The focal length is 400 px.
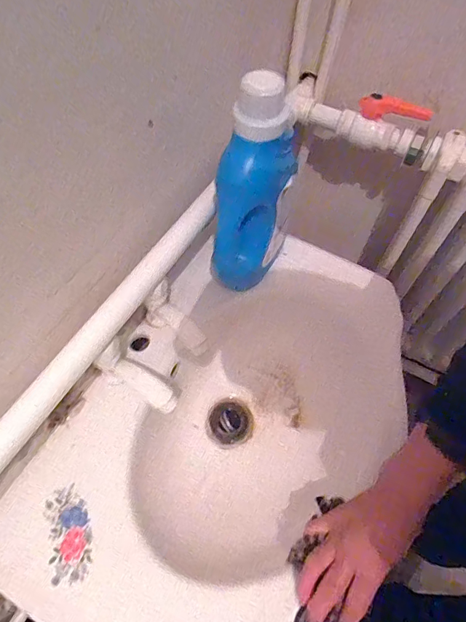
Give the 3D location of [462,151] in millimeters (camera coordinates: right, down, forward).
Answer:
(328, -228, 575)

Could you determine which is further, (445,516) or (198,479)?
(198,479)

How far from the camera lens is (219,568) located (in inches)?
17.62

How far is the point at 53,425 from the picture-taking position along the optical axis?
1.595 feet

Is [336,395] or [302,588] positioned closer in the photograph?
[302,588]

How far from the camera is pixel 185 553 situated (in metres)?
0.451

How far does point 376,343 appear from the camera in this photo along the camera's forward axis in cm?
57.7

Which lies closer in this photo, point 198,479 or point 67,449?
point 67,449

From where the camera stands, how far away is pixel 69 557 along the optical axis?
42.0 cm

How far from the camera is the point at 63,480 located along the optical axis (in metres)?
0.457

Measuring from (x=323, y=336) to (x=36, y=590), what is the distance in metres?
0.462

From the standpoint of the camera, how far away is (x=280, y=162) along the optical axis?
0.454 meters

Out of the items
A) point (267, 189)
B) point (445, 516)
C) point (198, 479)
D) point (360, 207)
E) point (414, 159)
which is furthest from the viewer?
point (360, 207)

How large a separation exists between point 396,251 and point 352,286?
0.688 ft

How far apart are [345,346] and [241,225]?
0.788 feet

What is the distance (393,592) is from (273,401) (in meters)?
0.284

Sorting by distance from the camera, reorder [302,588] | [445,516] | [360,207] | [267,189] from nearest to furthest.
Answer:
1. [445,516]
2. [302,588]
3. [267,189]
4. [360,207]

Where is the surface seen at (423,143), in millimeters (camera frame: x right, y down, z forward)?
(283, -248, 595)

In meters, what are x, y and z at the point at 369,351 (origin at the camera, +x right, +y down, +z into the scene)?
(0.197, 0.059, 0.580)

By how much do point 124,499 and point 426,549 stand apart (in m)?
0.321

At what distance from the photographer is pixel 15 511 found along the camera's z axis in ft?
1.460

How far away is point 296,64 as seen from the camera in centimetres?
69.5

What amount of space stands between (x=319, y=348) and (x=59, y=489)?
1.284 feet
